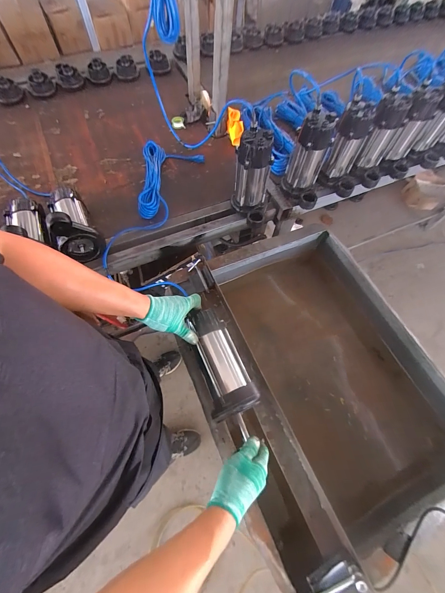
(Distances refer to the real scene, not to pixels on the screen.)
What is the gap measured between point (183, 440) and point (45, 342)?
3.627 ft

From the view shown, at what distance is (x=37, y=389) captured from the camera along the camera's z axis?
227 mm

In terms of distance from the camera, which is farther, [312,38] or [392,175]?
[312,38]

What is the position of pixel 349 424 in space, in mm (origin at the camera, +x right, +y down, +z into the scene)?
(372, 376, 727)

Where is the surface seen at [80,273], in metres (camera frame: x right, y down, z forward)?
(-0.237, -0.038, 0.408)

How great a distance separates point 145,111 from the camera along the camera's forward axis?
1.02m

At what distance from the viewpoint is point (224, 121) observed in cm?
95.6

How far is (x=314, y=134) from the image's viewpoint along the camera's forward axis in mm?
674

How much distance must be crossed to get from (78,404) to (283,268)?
81.2 centimetres

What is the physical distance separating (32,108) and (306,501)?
1595mm

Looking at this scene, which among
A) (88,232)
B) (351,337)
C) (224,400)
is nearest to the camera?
(224,400)

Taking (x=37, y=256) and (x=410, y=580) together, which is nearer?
(x=37, y=256)

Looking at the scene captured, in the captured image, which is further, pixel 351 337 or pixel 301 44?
pixel 301 44

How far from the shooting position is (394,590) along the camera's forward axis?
100.9 cm

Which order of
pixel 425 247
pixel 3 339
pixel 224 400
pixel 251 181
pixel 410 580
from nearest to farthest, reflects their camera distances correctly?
pixel 3 339 → pixel 224 400 → pixel 251 181 → pixel 410 580 → pixel 425 247

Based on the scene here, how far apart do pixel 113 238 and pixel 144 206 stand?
14.0 centimetres

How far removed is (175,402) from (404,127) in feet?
4.78

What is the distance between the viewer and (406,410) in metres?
0.74

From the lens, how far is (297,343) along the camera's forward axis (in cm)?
82.3

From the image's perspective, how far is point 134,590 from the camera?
0.950 feet

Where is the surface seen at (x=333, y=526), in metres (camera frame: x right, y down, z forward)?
(0.212, 0.439, 0.474)

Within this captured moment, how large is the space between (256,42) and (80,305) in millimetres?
1598

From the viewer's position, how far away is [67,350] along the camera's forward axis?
0.893ft
